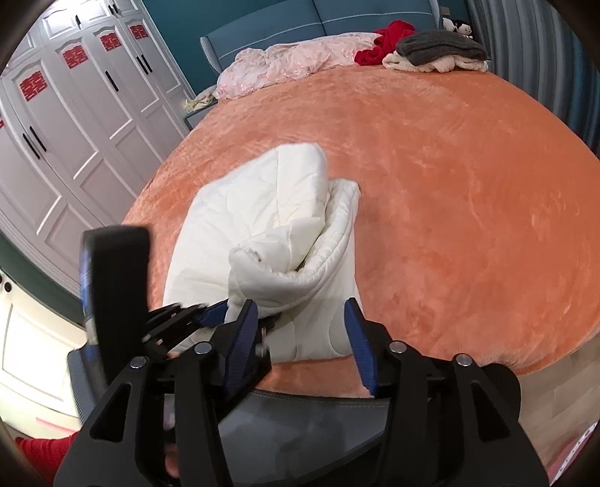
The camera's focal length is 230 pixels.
Query: What's the depth of the spot at column 187, row 201 in this frame? A rough figure will do. Use a full sentence.
Result: The range from the camera to the spot at column 187, row 201 is 566 mm.
Query: Between the spot at column 229, row 160 and the spot at column 330, row 148, which is further from where the shot was taken? Use a full sentence.
Result: Of the spot at column 330, row 148 and the spot at column 229, row 160, the more remote from the camera is the spot at column 229, row 160.
Query: Determine whether the spot at column 236, row 87 is positioned at a distance of less than 660 mm from the camera. (Y/N)
Result: N
Query: the depth at the spot at column 319, row 438? A rough figure will do. Use a full sentence.
Result: The spot at column 319, row 438 lies at roughly 189 mm from the camera.
Query: Which is closer to where the photo was taken from, the spot at column 473, row 197 or the spot at column 338, row 47? Use a full sentence.
Result: Between the spot at column 473, row 197 and the spot at column 338, row 47, the one closer to the camera is the spot at column 473, row 197.
Query: How far would I have to move to get from the spot at column 229, row 160 to the spot at column 236, row 87 in a straight line? A rough figure will do. Use a full sentence.
Result: Measured point to point, the spot at column 229, row 160 and the spot at column 236, row 87 are 1001 mm apart.
Query: how far between the spot at column 187, row 201 and the spot at column 473, row 197
A rough figure will do. Use a full sentence.
Result: The estimated distance from the spot at column 473, row 197 to the spot at column 187, row 201 is 647 mm.
